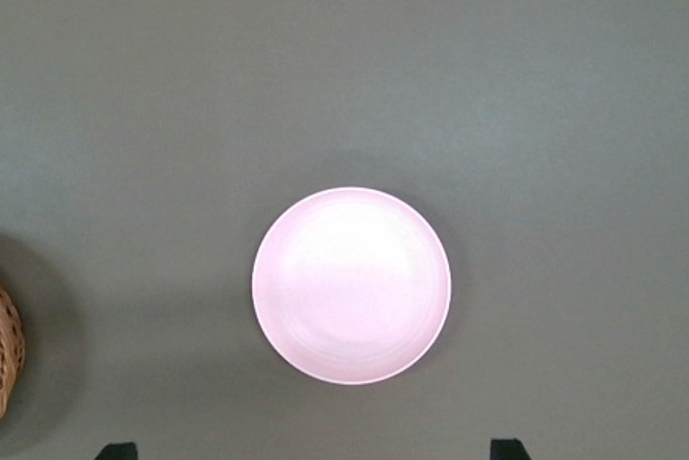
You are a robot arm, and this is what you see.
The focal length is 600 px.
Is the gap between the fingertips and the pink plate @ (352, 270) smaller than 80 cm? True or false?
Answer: true
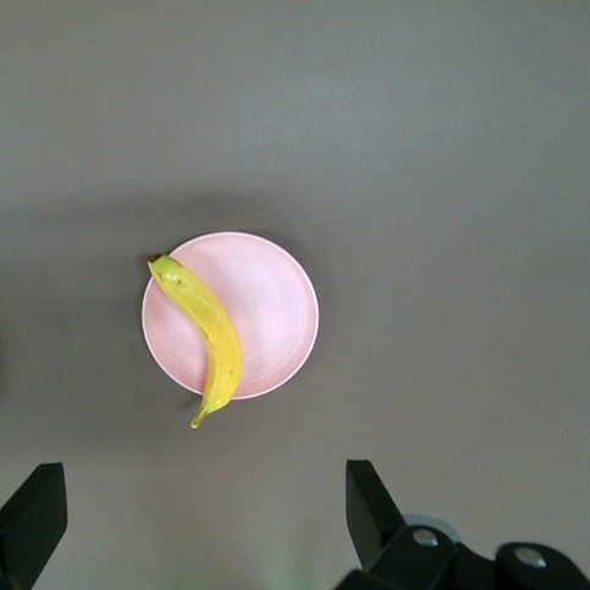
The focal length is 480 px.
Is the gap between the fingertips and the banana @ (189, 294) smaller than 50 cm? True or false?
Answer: true
